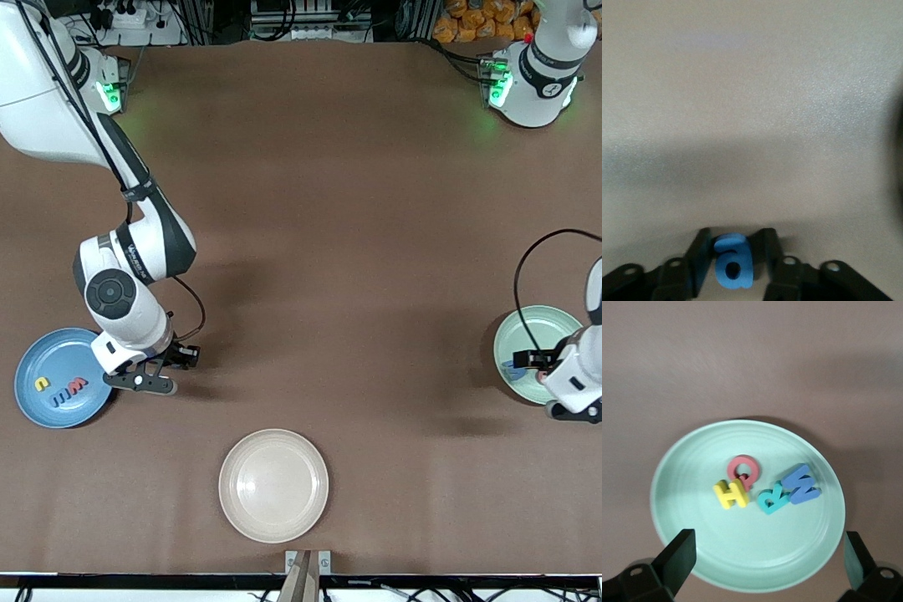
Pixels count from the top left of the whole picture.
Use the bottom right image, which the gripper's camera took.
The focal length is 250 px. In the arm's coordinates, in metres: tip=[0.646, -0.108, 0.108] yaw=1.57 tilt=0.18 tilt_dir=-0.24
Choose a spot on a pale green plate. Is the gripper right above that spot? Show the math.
Pale green plate: at (732, 543)
Going straight down, the gripper lands at: (780, 482)
Gap right in the image ≈ -0.059 m
Gap up in the image ≈ -0.080 m
Image right, in the arm's axes = (cos(yaw), sin(yaw)) = (cos(1.57), sin(1.57)) = (0.001, 1.000)
Image up, in the arm's axes = (-sin(yaw), cos(yaw)) = (-1.000, 0.001)
Move = gap right · image right + gap up · image up = -0.059 · (0.001, 1.000) + (-0.080) · (-1.000, 0.001) = (0.080, -0.059) m
Goal = tip + move = (0.646, -0.108) + (0.080, -0.059) = (0.726, -0.167) m
Distance to move = √(0.080² + (-0.059)²) = 0.099 m
Lined up (within 0.02 m)? 0.099 ≥ 0.02, so no
